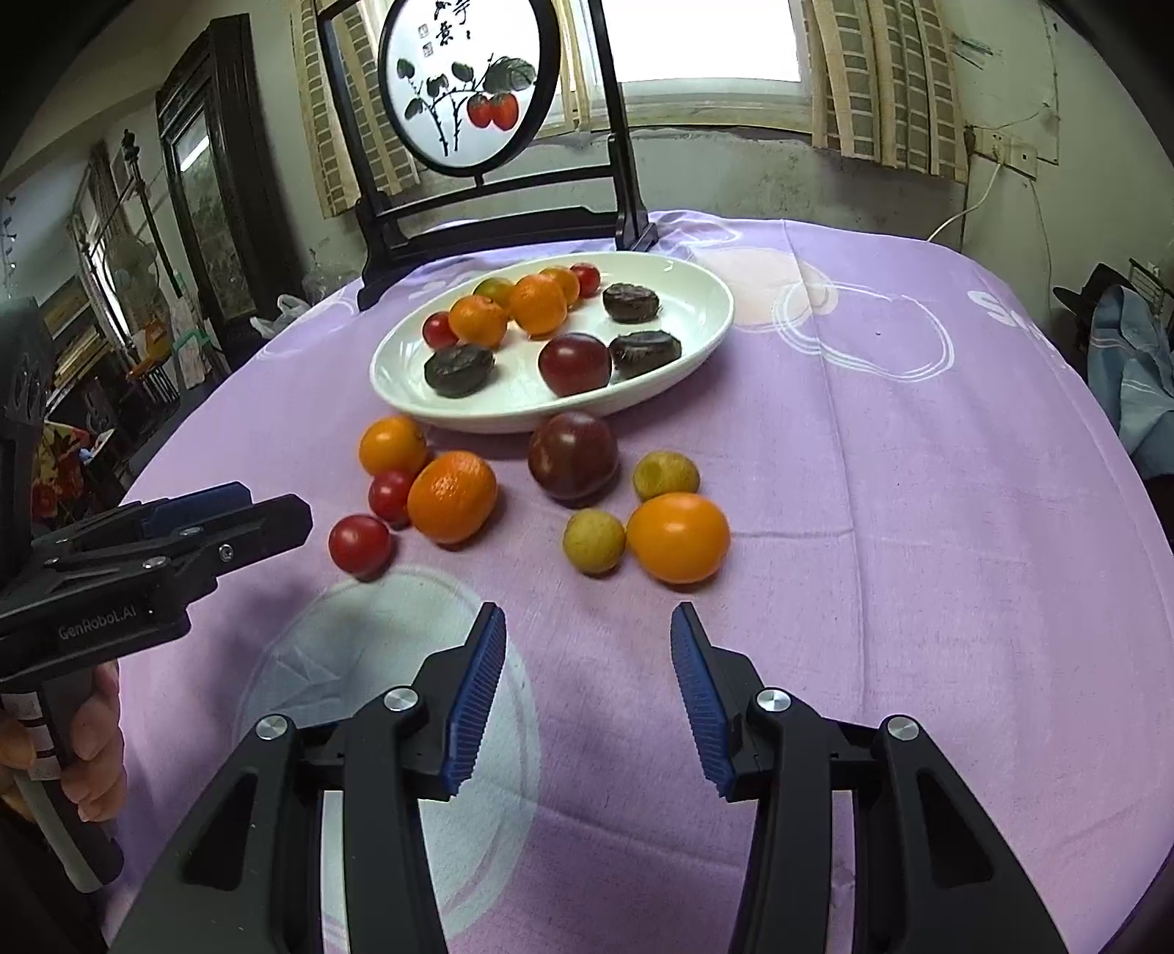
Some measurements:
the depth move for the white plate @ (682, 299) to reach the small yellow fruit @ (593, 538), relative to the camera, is closer
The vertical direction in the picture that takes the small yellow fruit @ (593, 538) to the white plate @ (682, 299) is up.
